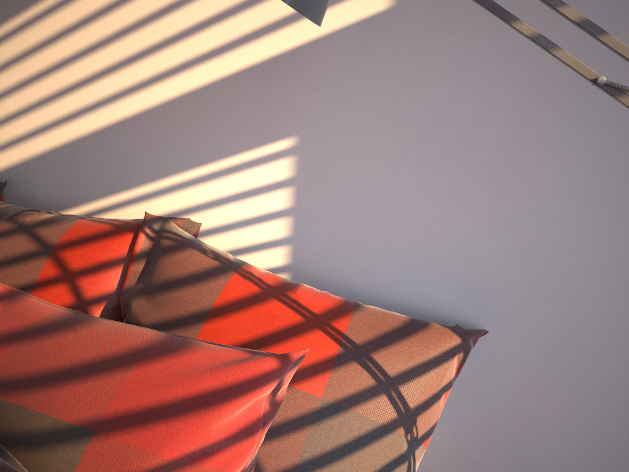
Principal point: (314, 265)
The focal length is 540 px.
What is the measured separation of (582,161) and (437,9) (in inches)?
15.6

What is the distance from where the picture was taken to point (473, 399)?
1215 mm

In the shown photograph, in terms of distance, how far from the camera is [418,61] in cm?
108

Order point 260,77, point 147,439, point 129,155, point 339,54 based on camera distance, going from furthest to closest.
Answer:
point 129,155 → point 260,77 → point 339,54 → point 147,439

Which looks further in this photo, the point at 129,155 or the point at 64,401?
the point at 129,155

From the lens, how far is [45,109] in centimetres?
151

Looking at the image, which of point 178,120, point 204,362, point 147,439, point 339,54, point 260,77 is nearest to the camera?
point 147,439

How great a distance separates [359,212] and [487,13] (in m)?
0.46

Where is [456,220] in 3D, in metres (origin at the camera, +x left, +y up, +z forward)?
(-0.29, 0.09, 1.13)

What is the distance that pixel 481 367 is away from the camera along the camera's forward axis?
1.19 meters

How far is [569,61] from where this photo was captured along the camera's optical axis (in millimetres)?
583

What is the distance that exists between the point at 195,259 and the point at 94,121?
0.60m

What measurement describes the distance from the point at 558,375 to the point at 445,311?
261mm

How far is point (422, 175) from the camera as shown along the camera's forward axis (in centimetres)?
113

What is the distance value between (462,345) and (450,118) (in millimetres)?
450

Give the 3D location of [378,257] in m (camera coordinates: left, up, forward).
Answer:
(-0.14, 0.02, 1.22)

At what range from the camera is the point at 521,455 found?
3.95 feet

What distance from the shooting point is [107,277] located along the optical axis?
3.92ft

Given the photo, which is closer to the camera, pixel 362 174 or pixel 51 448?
pixel 51 448

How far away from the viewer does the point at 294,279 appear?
4.35 feet

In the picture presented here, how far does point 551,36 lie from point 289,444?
0.85 meters

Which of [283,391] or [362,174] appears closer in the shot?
[283,391]

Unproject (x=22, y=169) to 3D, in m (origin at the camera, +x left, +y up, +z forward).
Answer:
(0.87, 0.28, 1.61)
